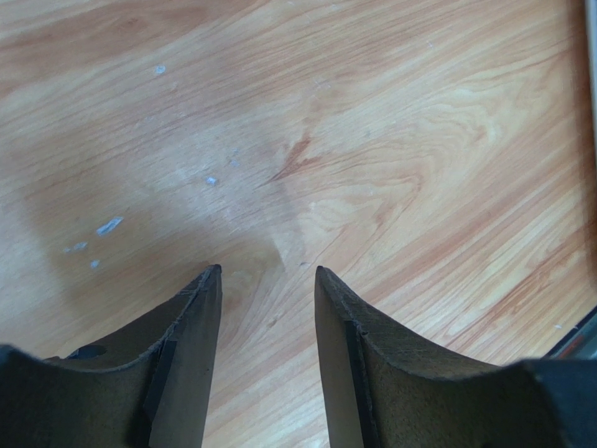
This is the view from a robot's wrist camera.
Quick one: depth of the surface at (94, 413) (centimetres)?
The surface at (94, 413) sits about 4.7 centimetres away.
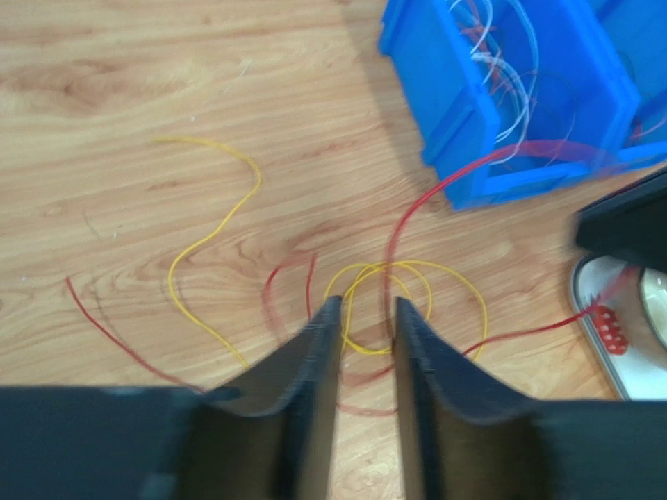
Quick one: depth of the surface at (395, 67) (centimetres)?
The surface at (395, 67) sits about 47.4 centimetres away.
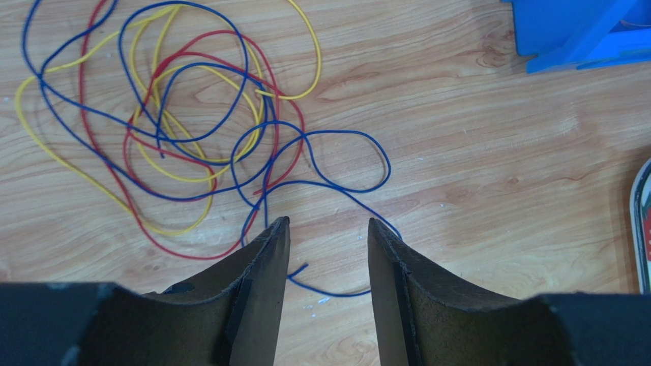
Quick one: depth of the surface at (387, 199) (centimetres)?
The surface at (387, 199) sits about 24.8 centimetres away.
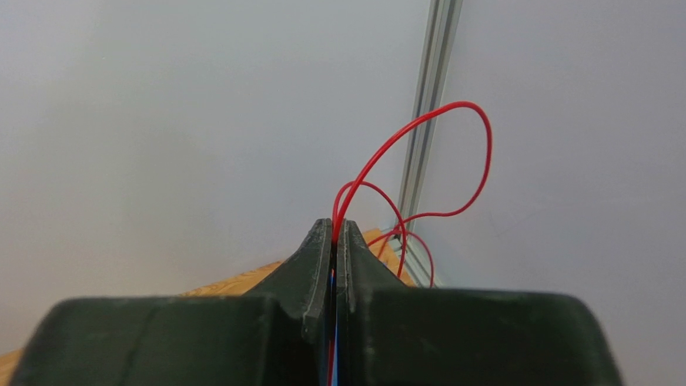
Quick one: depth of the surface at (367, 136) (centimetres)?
The surface at (367, 136) sits about 63.4 centimetres away.
